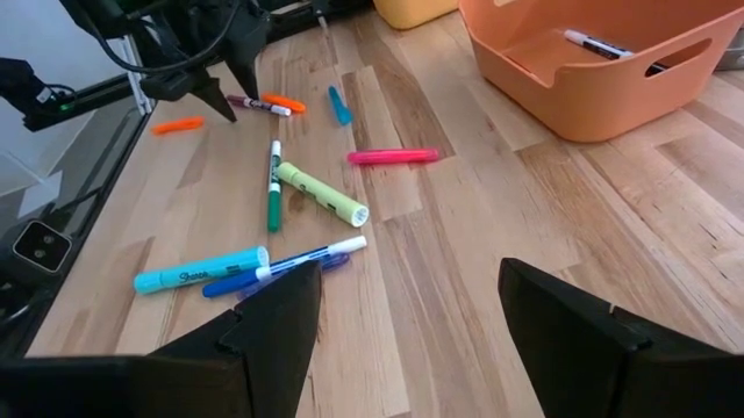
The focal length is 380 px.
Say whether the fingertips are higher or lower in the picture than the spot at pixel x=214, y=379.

higher

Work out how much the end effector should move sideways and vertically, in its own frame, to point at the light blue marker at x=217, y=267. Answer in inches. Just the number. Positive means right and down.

(-5.6, 3.8)

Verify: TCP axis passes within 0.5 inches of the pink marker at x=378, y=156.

no

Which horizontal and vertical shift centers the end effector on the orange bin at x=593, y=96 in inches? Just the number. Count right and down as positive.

(5.4, -1.5)

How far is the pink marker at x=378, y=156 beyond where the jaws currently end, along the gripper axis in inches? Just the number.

10.0

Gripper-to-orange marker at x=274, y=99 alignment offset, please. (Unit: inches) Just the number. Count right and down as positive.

(-5.9, -0.7)

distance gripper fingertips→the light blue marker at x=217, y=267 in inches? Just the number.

9.7

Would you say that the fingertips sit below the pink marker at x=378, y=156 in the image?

yes

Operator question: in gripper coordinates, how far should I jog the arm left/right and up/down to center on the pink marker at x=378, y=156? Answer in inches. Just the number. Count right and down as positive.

(-0.5, 0.9)

